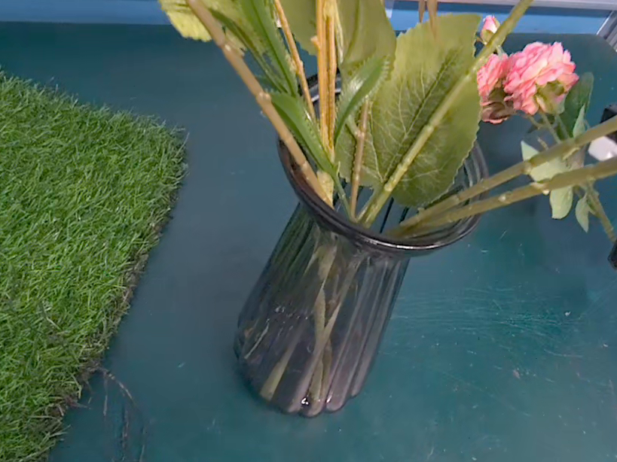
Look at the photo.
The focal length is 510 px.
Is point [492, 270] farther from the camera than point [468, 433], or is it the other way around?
point [492, 270]
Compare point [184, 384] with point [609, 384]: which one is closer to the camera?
point [184, 384]
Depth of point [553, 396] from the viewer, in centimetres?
39.9
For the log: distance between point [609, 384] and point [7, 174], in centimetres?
51.5
